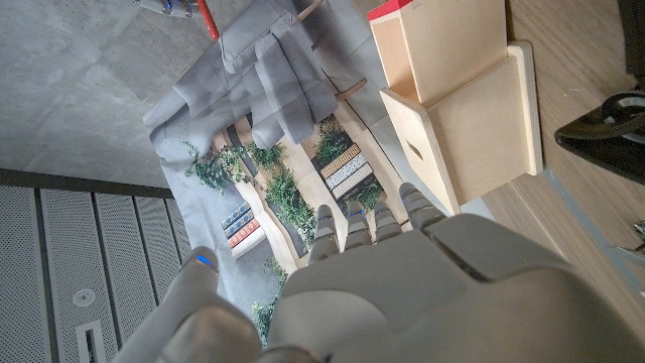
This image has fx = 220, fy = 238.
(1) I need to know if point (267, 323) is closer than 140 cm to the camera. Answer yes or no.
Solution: Yes.
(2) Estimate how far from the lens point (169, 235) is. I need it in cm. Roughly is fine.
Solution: 154
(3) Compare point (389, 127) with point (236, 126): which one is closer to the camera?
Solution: point (389, 127)
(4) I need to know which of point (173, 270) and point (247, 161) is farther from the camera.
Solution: point (173, 270)
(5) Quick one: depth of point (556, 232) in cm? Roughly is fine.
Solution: 32
